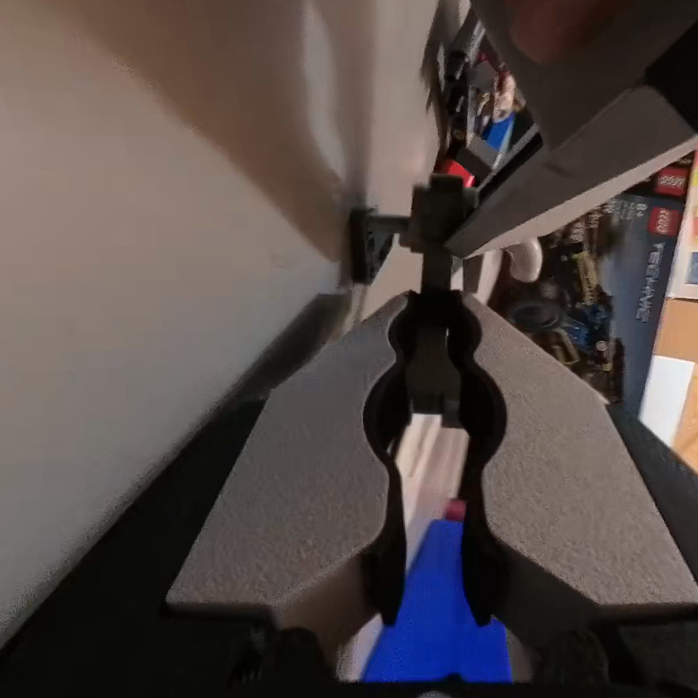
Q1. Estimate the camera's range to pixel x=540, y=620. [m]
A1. 0.066m

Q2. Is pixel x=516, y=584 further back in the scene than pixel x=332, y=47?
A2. no

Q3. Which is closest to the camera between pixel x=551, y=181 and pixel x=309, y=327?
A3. pixel x=551, y=181

